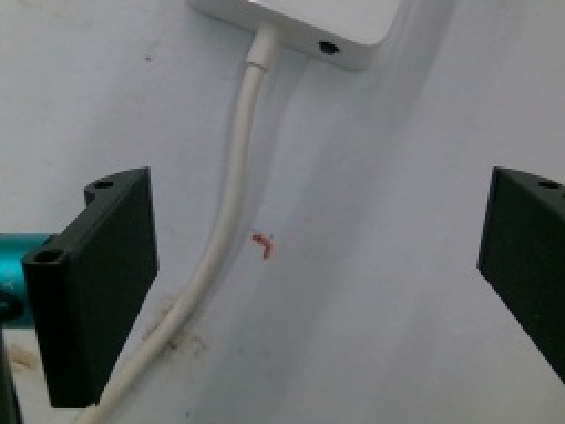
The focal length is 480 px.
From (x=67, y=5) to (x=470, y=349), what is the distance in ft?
0.74

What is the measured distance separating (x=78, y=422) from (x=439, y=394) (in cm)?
14.9

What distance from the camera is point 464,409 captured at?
202 mm

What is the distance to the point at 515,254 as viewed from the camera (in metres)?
0.10

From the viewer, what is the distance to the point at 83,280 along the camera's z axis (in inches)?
2.95

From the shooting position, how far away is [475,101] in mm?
204

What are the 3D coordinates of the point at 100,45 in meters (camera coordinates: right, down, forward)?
(-0.078, -0.072, 0.204)

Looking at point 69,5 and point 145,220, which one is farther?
point 69,5

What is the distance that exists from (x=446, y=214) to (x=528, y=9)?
0.315 feet

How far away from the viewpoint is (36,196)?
0.664ft

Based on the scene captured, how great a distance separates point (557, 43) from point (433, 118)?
6.4 cm

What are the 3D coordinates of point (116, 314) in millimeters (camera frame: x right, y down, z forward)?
(-30, 19, 88)

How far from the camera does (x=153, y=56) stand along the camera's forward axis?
8.01 inches

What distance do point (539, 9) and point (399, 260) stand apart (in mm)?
124

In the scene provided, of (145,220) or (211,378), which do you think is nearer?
(145,220)

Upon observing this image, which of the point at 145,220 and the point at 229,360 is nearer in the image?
the point at 145,220

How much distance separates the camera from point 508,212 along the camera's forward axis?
0.342 ft

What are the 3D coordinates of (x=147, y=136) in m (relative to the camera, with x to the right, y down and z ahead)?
(-0.057, -0.032, 0.203)

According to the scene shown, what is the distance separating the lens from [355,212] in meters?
0.20

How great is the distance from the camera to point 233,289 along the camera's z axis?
0.663ft

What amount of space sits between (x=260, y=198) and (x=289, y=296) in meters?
0.04
